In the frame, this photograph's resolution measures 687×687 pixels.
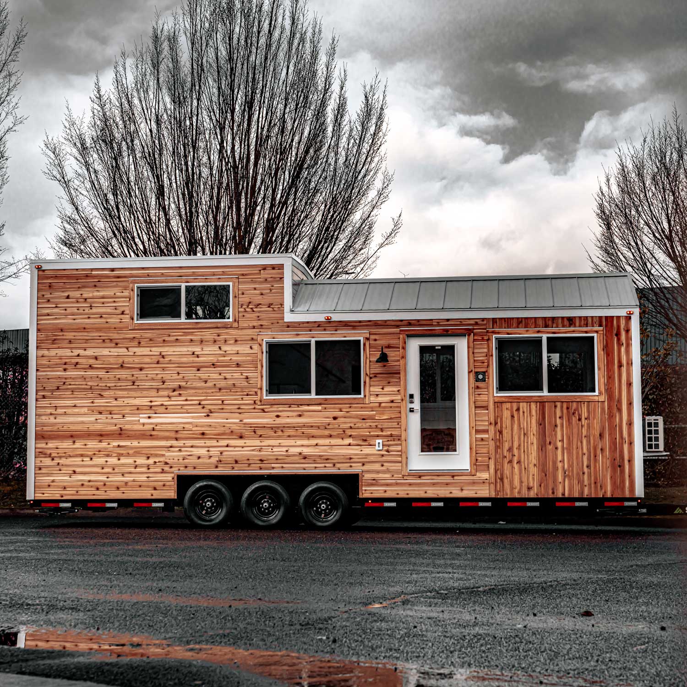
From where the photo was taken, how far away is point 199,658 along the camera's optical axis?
560cm

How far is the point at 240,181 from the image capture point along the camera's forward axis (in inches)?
802

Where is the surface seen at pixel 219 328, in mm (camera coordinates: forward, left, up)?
(13281, 1865, 223)

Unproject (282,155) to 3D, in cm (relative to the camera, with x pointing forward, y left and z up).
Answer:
(2056, 141, 436)

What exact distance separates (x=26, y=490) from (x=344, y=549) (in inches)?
223

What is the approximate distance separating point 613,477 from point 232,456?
5.47 meters

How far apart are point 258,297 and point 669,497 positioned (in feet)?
26.5

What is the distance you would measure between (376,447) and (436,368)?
1452 mm

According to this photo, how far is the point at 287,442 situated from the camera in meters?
13.0

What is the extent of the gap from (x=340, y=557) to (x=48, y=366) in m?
6.20

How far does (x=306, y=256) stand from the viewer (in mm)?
21250

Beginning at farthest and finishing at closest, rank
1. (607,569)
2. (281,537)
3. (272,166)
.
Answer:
1. (272,166)
2. (281,537)
3. (607,569)

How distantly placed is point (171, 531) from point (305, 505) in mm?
1929

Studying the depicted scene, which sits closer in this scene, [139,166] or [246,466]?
[246,466]

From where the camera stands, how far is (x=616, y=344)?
1253 cm

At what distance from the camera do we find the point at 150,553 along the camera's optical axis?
33.5ft

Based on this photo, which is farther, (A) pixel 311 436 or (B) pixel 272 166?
(B) pixel 272 166

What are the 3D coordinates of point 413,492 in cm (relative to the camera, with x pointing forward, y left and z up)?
(1266, -100, -213)

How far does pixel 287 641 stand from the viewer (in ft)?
19.6

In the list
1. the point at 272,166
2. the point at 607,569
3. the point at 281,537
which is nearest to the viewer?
the point at 607,569

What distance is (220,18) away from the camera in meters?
21.1

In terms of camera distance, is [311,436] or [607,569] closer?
[607,569]

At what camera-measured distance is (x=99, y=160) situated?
21.3 m
